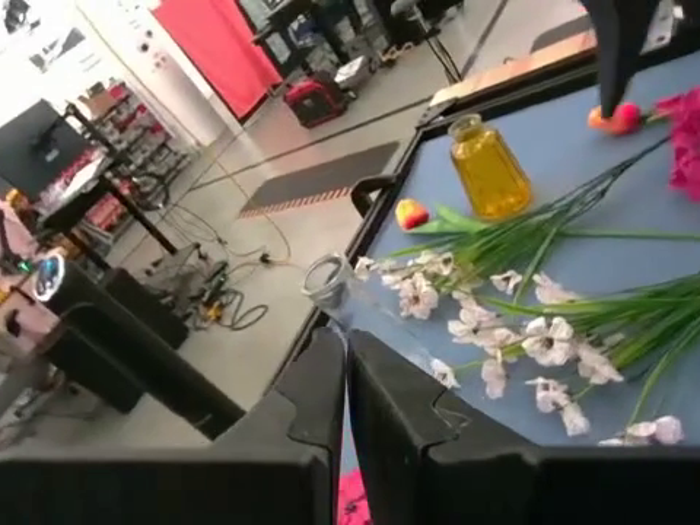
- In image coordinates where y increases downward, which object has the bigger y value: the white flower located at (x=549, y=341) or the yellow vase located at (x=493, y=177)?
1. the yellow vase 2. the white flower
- 2. the white flower
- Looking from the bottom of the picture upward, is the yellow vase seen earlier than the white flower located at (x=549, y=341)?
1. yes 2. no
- 2. no
